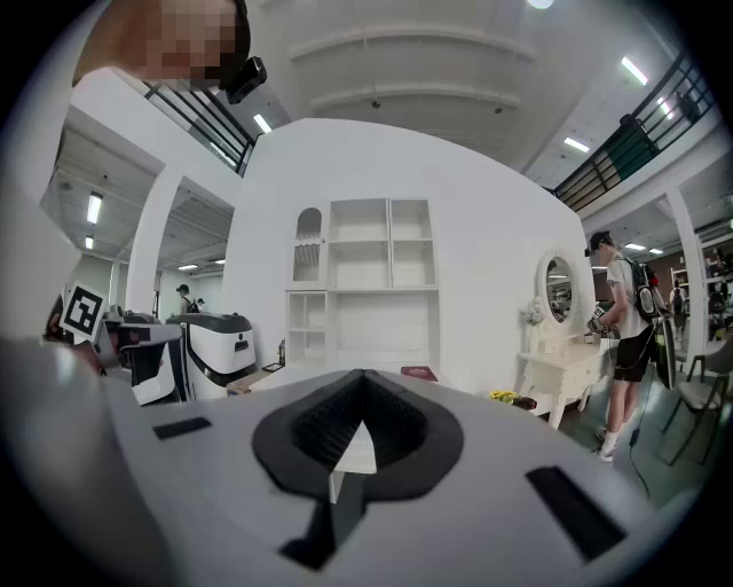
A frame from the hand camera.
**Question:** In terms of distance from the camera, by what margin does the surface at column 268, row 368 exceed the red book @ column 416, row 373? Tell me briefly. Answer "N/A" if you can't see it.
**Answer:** 27 cm, approximately.

